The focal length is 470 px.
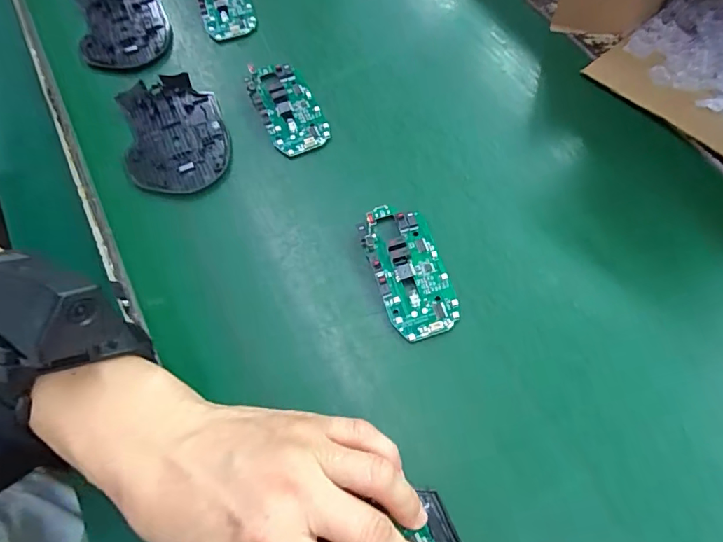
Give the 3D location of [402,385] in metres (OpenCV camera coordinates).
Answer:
(0.025, 0.068, 0.277)

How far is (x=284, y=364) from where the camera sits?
0.290m

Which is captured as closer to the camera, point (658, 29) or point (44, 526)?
point (44, 526)

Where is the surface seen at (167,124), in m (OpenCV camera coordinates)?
(-0.147, -0.112, 0.377)

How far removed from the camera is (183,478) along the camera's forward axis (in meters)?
0.203

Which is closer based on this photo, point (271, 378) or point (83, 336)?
point (83, 336)

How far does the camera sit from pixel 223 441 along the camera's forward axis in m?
0.218

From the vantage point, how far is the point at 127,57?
0.407 m

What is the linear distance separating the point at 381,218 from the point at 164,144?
0.174 metres

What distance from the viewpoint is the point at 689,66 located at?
351 millimetres

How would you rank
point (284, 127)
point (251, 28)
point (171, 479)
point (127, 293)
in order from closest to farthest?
point (171, 479) < point (127, 293) < point (284, 127) < point (251, 28)

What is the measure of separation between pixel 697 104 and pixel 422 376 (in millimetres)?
298

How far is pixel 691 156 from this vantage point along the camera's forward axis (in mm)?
327

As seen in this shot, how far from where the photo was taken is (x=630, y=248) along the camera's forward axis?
306 mm

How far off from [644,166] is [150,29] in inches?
16.38

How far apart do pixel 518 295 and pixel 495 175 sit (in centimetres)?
10.3

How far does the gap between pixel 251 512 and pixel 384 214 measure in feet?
0.659

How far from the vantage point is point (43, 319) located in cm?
19.4

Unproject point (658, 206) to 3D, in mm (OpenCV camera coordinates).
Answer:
(214, -46, 319)

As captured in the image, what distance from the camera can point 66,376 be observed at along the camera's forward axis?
0.733ft

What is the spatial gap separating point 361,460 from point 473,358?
0.329 feet

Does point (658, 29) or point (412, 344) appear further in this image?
point (658, 29)

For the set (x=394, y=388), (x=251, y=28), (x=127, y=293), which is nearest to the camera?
(x=394, y=388)
